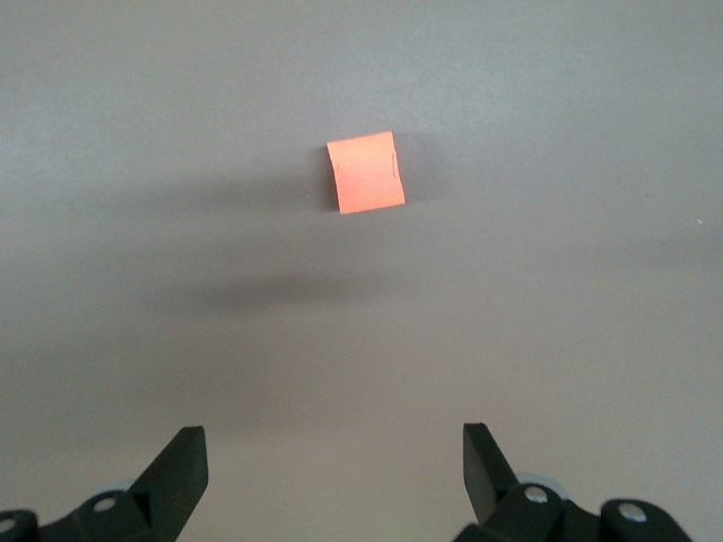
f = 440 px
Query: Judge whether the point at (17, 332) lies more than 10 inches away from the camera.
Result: Yes.
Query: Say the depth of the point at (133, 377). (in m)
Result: Estimated at 0.503 metres.
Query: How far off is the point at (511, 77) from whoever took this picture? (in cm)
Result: Close to 40.9 centimetres.
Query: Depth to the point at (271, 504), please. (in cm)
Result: About 55.6 centimetres.
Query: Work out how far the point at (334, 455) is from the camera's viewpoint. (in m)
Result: Approximately 0.535 metres.
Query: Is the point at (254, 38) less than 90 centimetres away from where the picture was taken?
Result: Yes.
